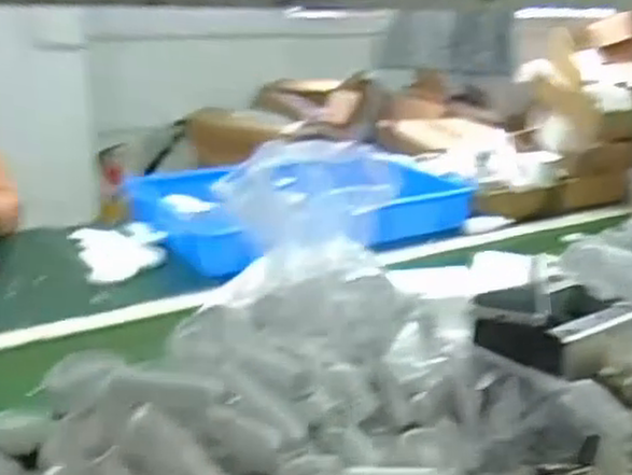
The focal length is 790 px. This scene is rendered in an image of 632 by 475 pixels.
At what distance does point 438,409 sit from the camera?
0.791 metres

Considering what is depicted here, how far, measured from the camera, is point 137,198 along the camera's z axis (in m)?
1.446

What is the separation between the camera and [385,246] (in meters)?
1.372

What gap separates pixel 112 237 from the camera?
1357mm

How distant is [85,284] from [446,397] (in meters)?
0.661

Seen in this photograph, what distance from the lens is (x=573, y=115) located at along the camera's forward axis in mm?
1607

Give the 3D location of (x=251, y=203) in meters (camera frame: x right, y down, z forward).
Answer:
(-0.081, -0.045, 1.032)

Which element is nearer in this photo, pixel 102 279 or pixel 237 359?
pixel 237 359

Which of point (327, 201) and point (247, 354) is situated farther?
point (327, 201)

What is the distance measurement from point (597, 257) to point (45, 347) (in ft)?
2.458

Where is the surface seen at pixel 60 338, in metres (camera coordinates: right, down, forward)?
(-0.306, 0.122, 0.998)

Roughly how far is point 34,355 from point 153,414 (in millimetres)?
390

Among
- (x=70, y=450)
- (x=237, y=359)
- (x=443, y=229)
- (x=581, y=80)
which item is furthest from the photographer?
(x=581, y=80)

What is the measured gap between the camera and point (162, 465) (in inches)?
24.37

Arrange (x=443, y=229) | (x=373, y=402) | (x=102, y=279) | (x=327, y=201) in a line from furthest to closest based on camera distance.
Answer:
(x=443, y=229) → (x=102, y=279) → (x=327, y=201) → (x=373, y=402)

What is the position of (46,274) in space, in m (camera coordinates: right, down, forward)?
(-0.405, 0.055, 1.251)

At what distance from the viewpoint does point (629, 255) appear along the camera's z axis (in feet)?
3.614

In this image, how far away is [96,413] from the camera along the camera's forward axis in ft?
2.165

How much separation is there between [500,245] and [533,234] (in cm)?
6.7

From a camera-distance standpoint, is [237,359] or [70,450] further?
[237,359]

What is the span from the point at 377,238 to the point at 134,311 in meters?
0.459

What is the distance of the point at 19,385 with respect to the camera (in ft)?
3.026

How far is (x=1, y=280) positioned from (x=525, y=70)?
1.083m
